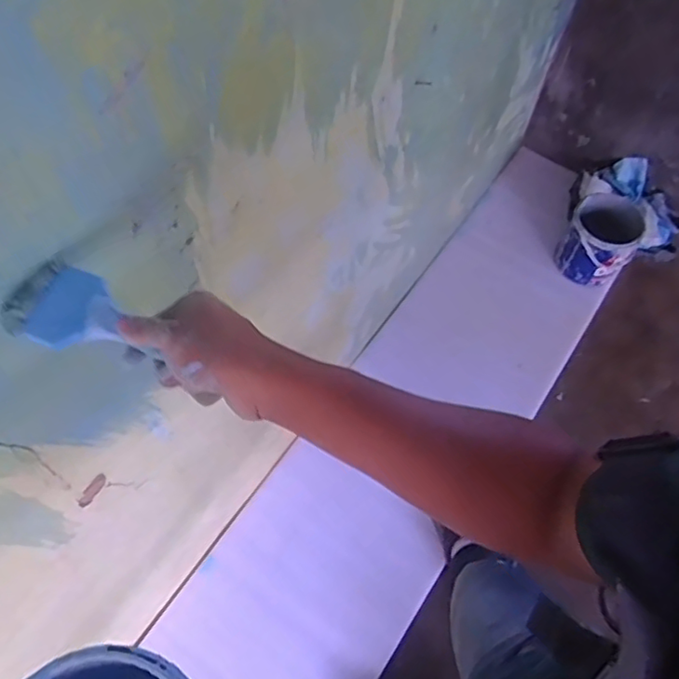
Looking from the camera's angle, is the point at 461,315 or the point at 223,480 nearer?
the point at 223,480

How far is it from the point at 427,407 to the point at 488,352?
1294mm

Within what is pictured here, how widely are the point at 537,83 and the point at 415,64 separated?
38.08 inches

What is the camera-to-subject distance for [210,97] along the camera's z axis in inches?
22.45

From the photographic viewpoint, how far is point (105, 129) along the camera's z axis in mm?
480

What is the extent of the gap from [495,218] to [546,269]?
21.1 centimetres

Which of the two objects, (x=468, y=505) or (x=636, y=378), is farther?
(x=636, y=378)

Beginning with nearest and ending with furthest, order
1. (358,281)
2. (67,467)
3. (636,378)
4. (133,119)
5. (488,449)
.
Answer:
(488,449) → (133,119) → (67,467) → (358,281) → (636,378)

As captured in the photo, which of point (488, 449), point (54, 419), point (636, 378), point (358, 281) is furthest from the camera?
point (636, 378)

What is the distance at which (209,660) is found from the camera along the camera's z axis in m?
1.296

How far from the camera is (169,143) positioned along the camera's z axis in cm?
55.7

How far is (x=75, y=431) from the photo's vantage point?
67.5 centimetres

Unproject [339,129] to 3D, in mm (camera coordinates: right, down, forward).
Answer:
(0, -286, 825)

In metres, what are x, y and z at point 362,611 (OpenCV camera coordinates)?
(0.050, 0.591, 1.343)

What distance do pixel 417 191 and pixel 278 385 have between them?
912mm

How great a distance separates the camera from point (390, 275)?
4.695 ft

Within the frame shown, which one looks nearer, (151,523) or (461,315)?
(151,523)

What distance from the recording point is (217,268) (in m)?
0.743

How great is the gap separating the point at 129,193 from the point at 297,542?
1.043 meters

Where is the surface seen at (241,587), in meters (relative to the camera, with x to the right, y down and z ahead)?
(-0.217, 0.548, 1.357)

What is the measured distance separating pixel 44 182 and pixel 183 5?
7.12 inches

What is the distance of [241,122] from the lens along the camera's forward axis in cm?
63.3

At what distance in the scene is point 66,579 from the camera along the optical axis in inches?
33.69
